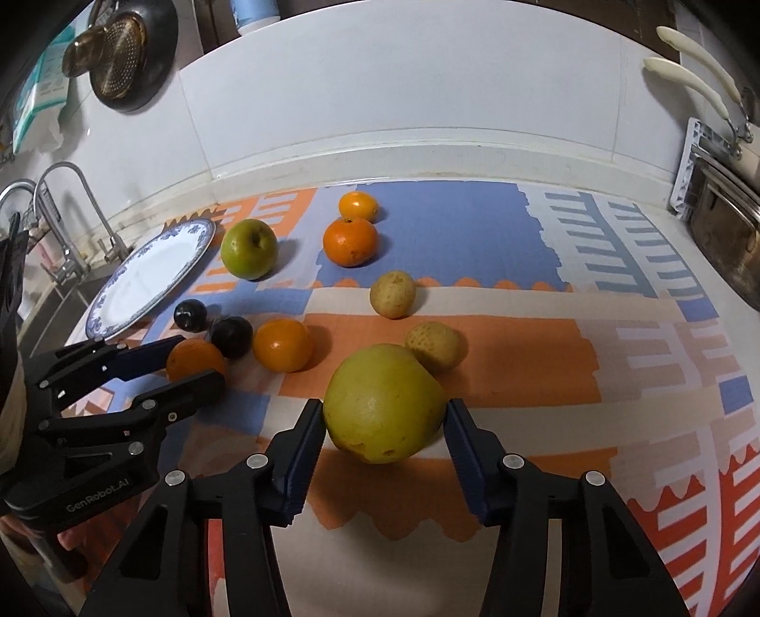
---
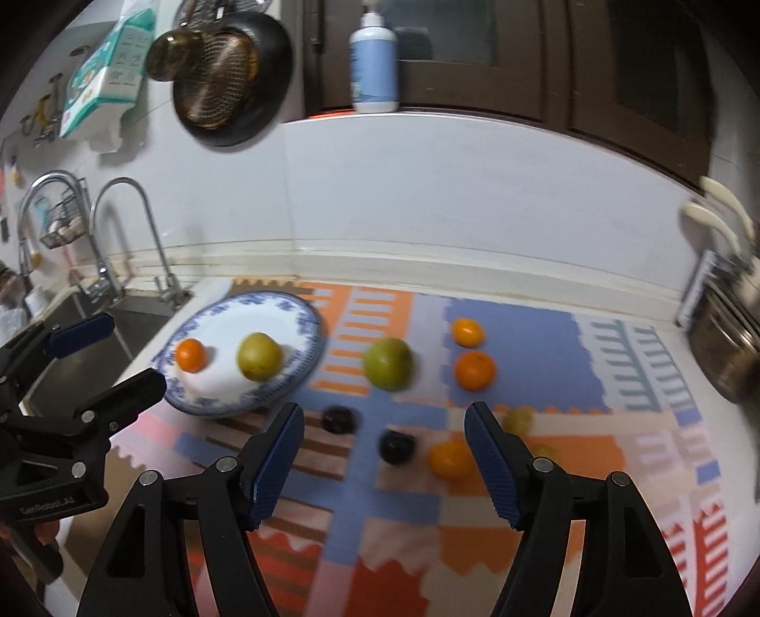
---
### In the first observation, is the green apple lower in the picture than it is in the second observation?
no

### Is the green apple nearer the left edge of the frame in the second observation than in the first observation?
no

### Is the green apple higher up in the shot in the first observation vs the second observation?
yes

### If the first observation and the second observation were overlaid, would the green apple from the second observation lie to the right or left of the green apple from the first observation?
right

